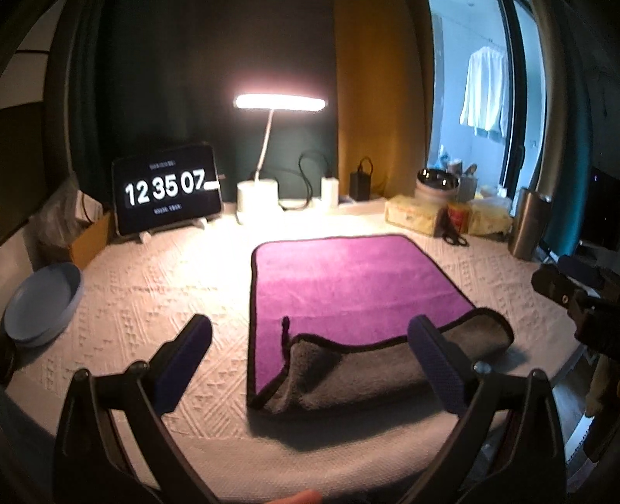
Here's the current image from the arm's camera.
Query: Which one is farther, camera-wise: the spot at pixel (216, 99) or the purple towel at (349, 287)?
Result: The spot at pixel (216, 99).
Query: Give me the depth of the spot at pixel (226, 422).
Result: 0.154 meters.
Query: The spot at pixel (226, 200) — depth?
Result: 0.582 meters.
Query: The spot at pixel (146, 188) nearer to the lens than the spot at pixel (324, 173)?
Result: Yep.
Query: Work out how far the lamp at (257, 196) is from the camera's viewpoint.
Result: 0.509 meters.
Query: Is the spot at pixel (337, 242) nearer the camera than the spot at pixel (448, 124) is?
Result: Yep.
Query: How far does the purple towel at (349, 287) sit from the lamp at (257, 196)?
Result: 0.305 meters.
